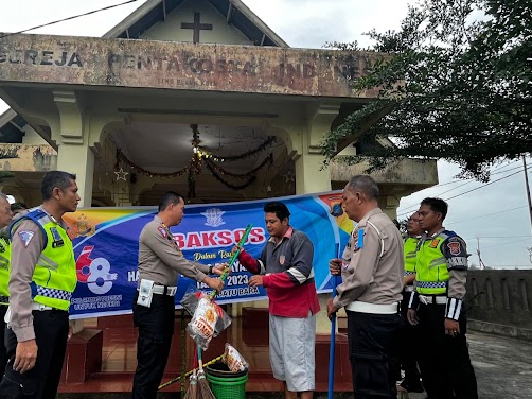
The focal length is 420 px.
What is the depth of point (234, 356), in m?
3.311
